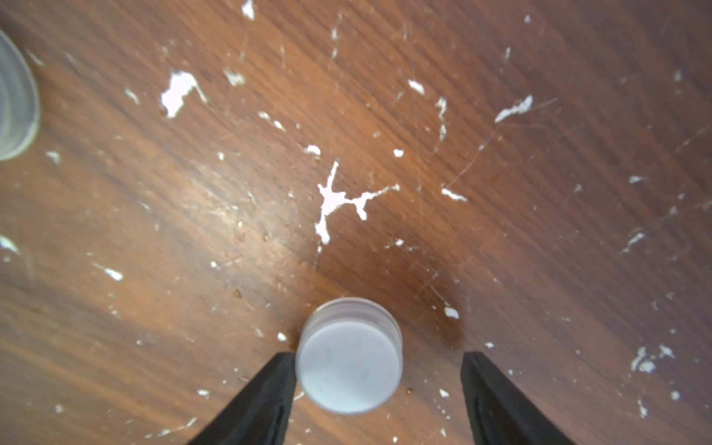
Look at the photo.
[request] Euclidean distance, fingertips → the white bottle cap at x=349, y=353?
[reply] 1.2 cm.
